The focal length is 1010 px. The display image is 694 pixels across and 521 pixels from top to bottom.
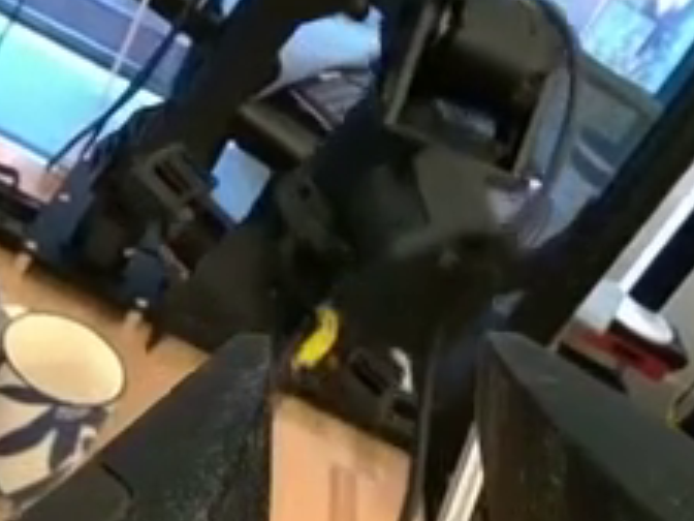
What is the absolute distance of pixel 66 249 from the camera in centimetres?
86.8

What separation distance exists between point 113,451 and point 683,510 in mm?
41

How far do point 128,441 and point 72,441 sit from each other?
21.82 inches

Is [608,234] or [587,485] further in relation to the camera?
[608,234]

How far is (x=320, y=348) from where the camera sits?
0.50 meters

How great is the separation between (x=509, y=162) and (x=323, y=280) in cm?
10.5

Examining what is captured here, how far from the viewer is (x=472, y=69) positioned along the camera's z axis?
0.44 m

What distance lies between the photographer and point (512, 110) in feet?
1.51

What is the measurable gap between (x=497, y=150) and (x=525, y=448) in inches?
14.71

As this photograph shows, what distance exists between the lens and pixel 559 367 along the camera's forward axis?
0.323ft

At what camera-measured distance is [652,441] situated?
8.1cm

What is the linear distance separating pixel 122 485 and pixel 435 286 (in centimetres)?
35.7

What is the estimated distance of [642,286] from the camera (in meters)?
3.40

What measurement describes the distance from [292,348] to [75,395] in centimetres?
16.7

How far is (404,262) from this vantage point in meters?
0.41

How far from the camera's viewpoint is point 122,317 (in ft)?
2.87

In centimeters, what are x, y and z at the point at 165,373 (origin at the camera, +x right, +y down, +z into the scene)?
(-15.4, 9.4, 84.4)

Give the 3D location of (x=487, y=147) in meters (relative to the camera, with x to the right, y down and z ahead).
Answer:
(0.062, -0.051, 0.454)

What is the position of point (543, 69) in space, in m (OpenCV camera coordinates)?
(0.088, -0.087, 0.457)
